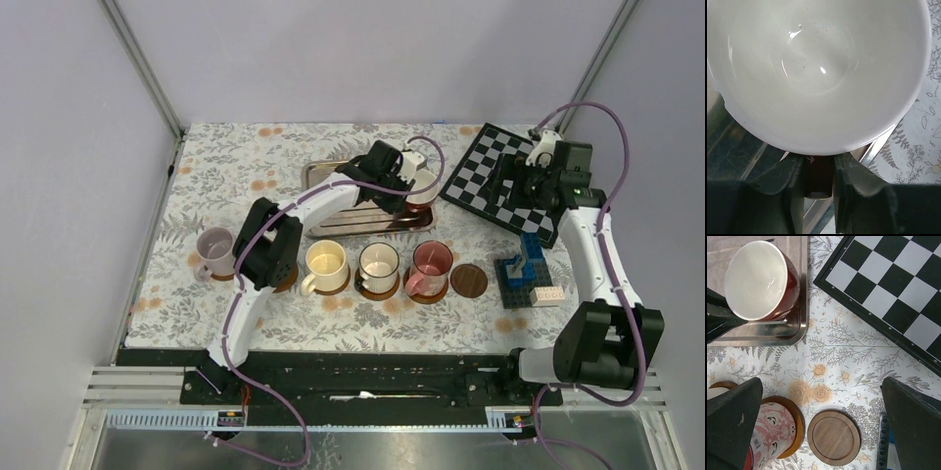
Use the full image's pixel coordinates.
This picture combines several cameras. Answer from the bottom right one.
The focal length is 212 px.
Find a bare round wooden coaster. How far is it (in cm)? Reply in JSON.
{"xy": [833, 437], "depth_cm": 33.8}
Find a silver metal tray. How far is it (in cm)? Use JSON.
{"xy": [795, 331], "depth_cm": 36.1}
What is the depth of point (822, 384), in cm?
35.0
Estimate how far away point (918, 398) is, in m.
0.100
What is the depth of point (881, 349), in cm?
31.8
